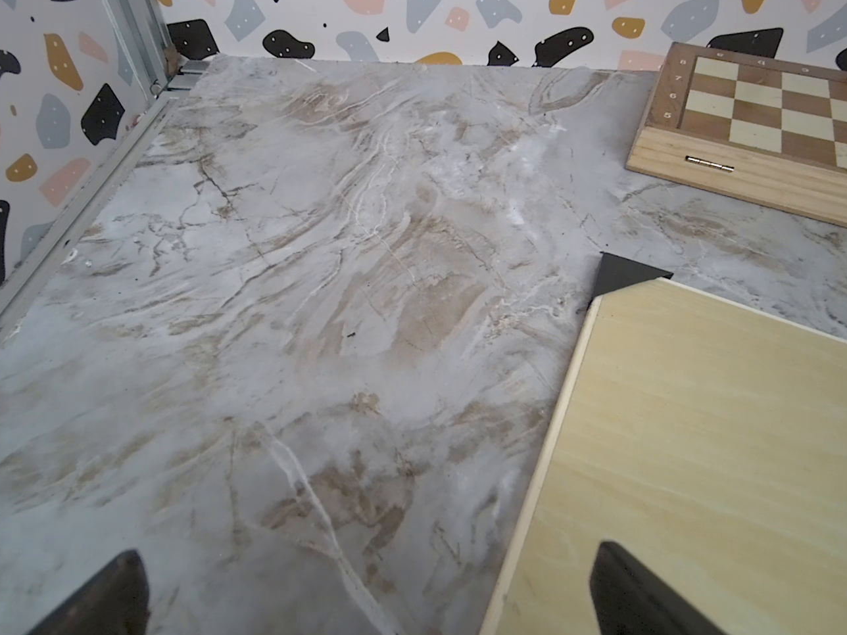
- Is the large pale board at pixel 773,487 to the gripper's left or to its right?
- right
- How far ahead of your fingertips is the large pale board at pixel 773,487, counting only the way the gripper faces? No need to be exact.
- 6 cm
